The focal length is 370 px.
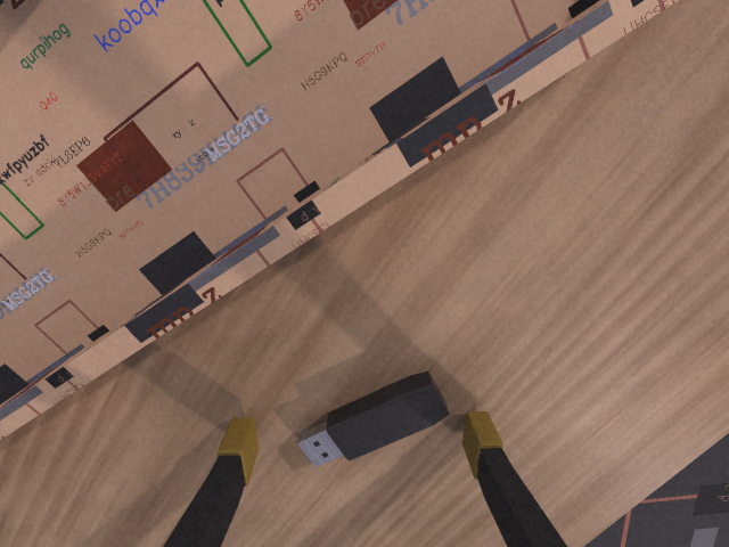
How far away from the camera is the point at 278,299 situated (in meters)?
0.109

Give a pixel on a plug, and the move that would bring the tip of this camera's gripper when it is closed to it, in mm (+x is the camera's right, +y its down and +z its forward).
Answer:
(376, 419), offset (5, -7, -9)

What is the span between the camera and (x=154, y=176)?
0.306ft

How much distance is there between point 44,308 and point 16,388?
0.032 meters

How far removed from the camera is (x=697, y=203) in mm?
100

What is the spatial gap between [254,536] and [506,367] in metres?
0.117

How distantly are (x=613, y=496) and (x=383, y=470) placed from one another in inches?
3.47

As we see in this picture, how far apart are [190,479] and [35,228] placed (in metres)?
0.096

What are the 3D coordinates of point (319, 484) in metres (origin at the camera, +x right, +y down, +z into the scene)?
(-0.016, 0.077, 0.135)

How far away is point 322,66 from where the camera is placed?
8.5cm

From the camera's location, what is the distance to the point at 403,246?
10.4 centimetres

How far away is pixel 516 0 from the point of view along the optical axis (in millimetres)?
81

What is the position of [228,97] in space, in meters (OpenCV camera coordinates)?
(-0.032, -0.042, 0.087)

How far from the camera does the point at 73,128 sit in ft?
0.292

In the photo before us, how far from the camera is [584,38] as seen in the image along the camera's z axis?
0.068 metres
